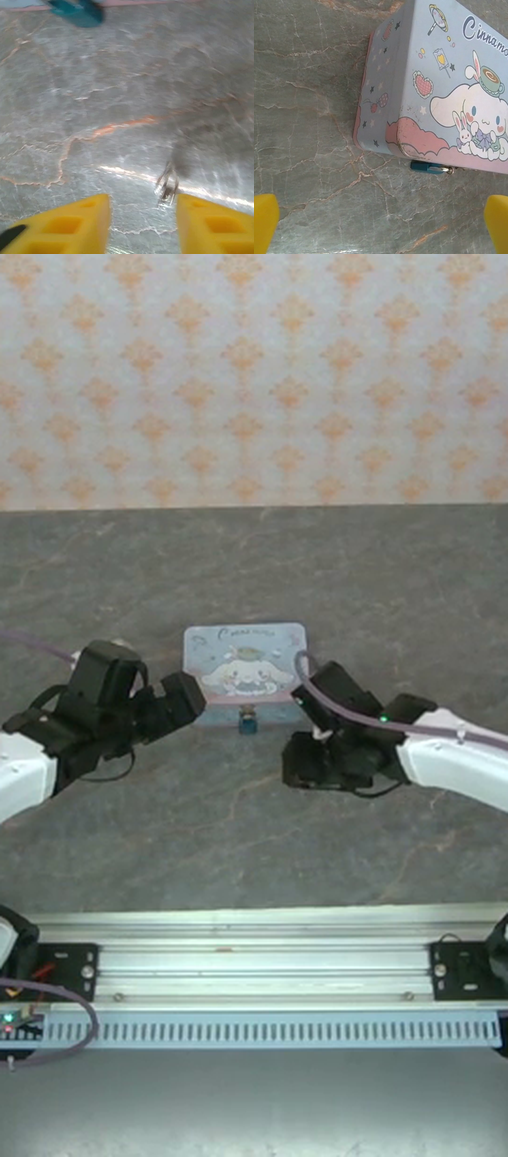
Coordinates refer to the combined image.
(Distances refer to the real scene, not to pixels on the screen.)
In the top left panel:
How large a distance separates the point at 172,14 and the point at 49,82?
10.9 centimetres

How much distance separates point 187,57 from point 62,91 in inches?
3.96

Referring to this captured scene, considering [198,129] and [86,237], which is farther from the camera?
[198,129]

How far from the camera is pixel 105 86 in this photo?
6.06 inches

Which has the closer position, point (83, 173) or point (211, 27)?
point (211, 27)

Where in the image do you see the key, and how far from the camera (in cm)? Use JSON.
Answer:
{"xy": [167, 185], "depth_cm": 14.7}

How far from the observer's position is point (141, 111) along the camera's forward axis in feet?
0.48

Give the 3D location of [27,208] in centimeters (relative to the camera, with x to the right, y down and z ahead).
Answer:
(-9.7, 7.9, 20.9)

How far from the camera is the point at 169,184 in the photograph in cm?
14.6

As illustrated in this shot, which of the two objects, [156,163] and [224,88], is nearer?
[224,88]

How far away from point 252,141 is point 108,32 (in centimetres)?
11.9

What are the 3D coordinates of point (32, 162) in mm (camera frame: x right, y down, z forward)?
(-86, 32, 196)

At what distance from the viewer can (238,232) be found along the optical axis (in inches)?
2.46

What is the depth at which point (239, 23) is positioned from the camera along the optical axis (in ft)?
0.37

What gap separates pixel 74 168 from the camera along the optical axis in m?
0.18

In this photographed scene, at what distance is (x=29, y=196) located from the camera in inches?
8.07

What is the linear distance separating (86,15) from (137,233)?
0.16 meters

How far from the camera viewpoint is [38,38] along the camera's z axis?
0.17m
